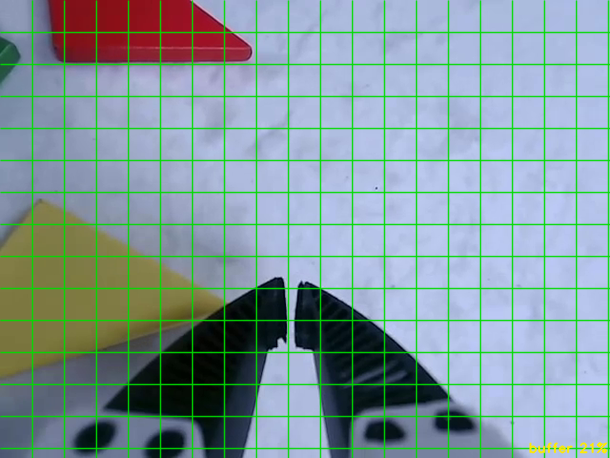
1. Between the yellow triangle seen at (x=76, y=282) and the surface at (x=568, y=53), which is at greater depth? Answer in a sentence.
The surface at (x=568, y=53) is farther.
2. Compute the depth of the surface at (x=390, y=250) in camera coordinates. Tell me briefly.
About 0.171 m from the camera.
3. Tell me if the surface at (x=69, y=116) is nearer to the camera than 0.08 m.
No
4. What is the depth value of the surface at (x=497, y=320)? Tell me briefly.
Approximately 0.178 m.
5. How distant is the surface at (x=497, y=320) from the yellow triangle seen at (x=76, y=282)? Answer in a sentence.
It comes to 0.157 m.
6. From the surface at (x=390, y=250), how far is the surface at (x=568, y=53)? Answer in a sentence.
I'd say 0.159 m.
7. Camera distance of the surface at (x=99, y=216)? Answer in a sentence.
The depth is 0.143 m.
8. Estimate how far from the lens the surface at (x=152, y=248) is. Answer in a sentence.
It's roughly 0.145 m from the lens.
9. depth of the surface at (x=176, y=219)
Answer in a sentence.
The surface at (x=176, y=219) sits about 0.150 m away.
